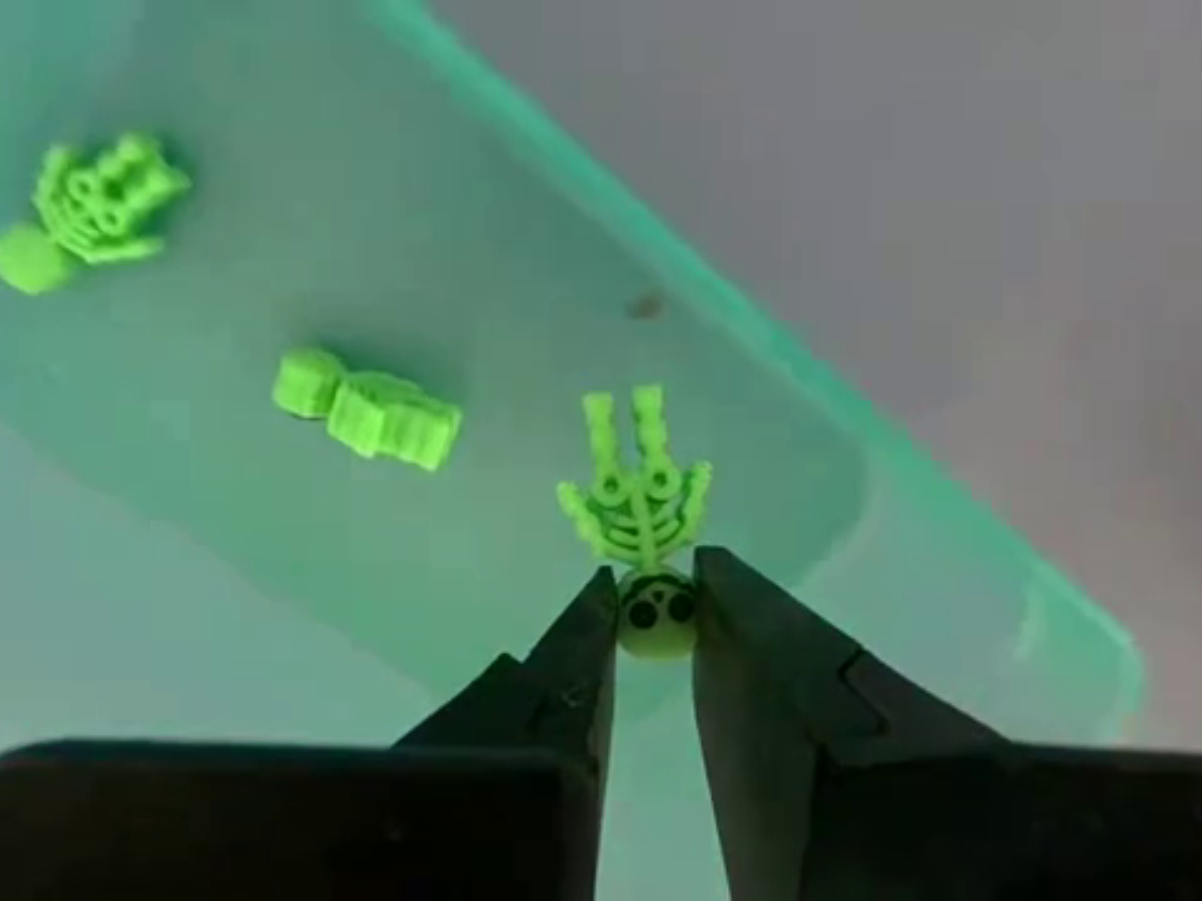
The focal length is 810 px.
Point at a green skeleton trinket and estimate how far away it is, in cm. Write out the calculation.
Pixel: (642, 511)
Endpoints: (567, 514), (701, 527)
Size in pixels = √((701 - 567)² + (527 - 514)²) = 135 px
Physical size ≈ 1.7 cm
Depth = focal length · physical size / size in pixels = 810 · 1.7 / 135 = 10.2 cm
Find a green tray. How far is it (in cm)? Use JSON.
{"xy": [927, 511], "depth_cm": 17.2}
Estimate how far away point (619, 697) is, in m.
0.190
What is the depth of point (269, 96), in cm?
13.6
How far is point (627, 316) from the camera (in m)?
0.153
